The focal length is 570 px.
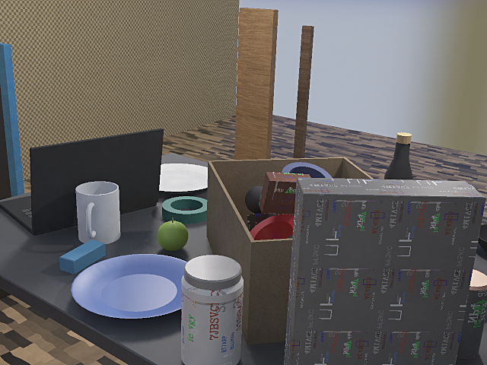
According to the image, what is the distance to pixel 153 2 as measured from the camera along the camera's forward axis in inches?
197.36

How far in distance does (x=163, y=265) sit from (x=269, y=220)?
0.216 m

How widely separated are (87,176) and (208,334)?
0.585 metres

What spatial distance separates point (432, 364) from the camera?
73.3 cm

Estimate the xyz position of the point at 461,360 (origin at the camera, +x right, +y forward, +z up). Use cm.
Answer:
(32.2, 84.8, -26.4)

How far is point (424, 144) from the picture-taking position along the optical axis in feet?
18.410

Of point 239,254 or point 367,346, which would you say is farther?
point 239,254

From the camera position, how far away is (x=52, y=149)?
1151 millimetres

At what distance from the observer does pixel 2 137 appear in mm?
2457

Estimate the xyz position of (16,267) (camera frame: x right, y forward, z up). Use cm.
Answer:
(-42.4, 107.2, -15.8)

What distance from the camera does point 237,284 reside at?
30.48 inches

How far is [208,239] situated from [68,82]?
352.7 centimetres

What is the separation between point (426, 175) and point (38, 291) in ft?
13.530

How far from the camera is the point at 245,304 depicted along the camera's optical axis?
86.6cm

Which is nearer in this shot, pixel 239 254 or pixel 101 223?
pixel 239 254

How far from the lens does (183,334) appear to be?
31.42 inches

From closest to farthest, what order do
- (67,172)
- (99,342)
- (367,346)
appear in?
(367,346) < (99,342) < (67,172)
